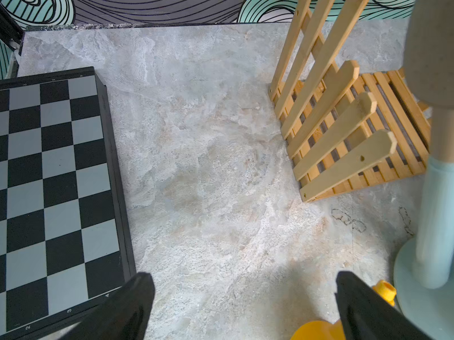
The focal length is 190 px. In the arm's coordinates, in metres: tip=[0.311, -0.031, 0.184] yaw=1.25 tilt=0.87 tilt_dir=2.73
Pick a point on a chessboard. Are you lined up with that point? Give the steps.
Chessboard: at (55, 257)
Where the gripper would land if it went straight down: (230, 266)
Error right in the image ≈ -0.192 m
Error up in the image ≈ 0.011 m
Image right, in the arm's axes = (cos(yaw), sin(yaw)) = (cos(1.25), sin(1.25)) = (0.315, 0.949)
Image up, in the arm's axes = (-sin(yaw), cos(yaw)) = (-0.949, 0.315)
Move = error right × image right + error up × image up = -0.192 × (0.315, 0.949) + 0.011 × (-0.949, 0.315) = (-0.071, -0.179) m
New position = tip + move = (0.311, -0.031) + (-0.071, -0.179) = (0.240, -0.210) m
Length of the move = √((-0.071)² + (-0.179)²) = 0.193 m
Lined up (within 0.02 m)? 0.193 ≥ 0.02, so no
